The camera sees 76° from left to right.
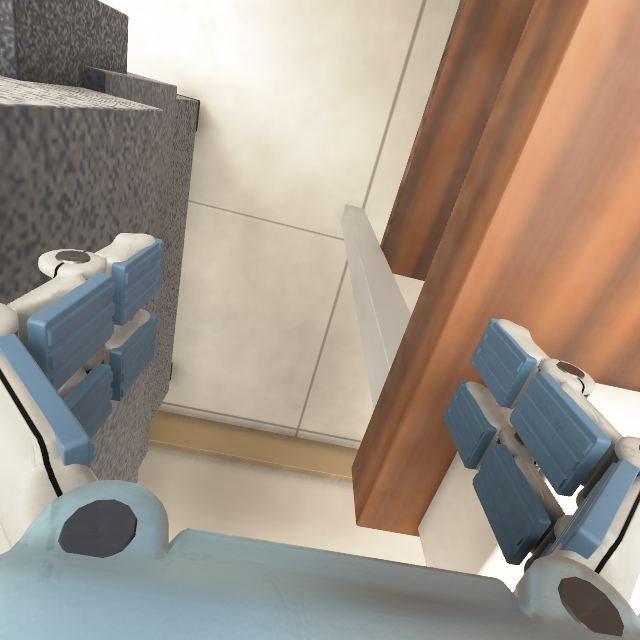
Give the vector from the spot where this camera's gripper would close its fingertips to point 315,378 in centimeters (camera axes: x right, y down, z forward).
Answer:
(-1.2, 15.8, 100.4)

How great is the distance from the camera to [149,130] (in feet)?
1.30

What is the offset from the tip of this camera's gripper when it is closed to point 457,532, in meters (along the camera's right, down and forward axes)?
(0.073, 0.104, 0.065)

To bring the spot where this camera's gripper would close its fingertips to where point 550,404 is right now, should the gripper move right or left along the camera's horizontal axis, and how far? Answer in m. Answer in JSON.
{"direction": "right", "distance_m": 0.062}

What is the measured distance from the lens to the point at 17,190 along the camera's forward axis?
0.23 meters

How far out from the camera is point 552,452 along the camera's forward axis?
0.343ft

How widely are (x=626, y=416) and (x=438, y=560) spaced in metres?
0.12

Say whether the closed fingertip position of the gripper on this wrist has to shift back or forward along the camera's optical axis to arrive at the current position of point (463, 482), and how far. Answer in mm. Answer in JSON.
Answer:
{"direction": "forward", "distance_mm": 69}

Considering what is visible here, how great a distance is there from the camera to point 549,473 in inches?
4.06

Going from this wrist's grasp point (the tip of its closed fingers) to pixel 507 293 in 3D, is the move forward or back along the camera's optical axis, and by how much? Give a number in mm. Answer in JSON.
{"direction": "forward", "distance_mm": 40}

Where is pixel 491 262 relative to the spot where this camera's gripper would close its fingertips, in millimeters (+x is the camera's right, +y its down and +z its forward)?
(78, -33, 33)

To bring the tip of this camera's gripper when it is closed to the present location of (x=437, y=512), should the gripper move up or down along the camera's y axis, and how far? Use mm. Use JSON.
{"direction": "down", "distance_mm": 106}

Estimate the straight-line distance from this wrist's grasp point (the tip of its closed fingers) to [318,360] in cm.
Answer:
98.2

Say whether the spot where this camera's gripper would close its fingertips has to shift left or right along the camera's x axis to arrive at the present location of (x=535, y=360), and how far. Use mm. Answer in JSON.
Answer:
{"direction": "right", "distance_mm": 66}

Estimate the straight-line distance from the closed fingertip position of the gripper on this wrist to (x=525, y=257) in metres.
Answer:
0.10

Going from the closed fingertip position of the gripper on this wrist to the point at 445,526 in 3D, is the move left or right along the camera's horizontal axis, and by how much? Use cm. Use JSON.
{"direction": "right", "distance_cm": 7.1}

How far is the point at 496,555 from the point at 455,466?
54 mm

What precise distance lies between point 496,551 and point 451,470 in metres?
0.06

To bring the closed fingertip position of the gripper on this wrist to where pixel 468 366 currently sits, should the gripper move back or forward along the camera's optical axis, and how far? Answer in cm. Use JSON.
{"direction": "forward", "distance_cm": 5.8}

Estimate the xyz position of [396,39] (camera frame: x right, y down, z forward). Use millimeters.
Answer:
(149, -547, 793)
